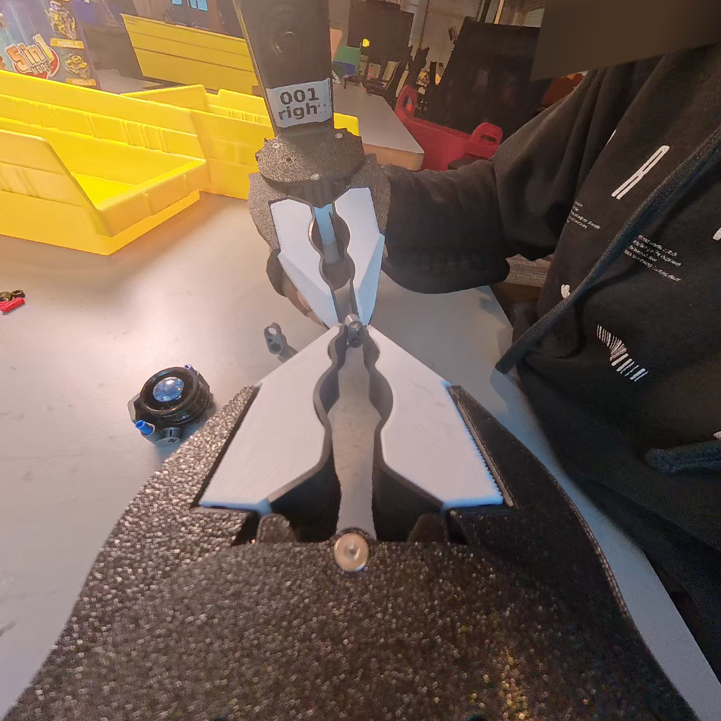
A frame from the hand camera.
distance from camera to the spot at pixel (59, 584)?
5.3 in
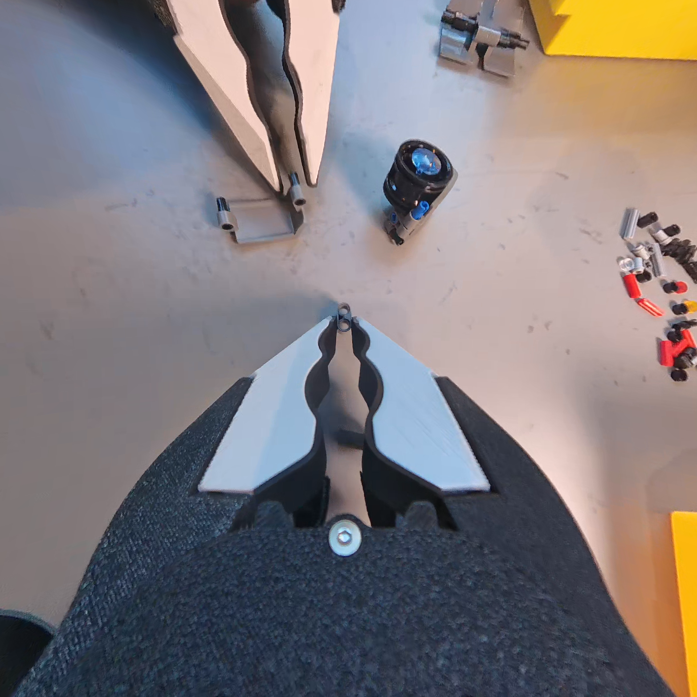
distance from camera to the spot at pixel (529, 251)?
7.4 in
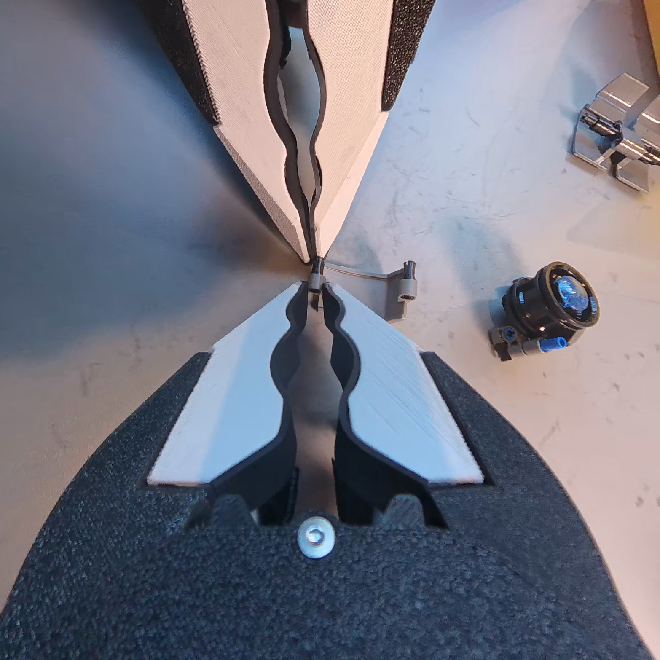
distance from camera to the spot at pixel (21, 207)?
5.3 in
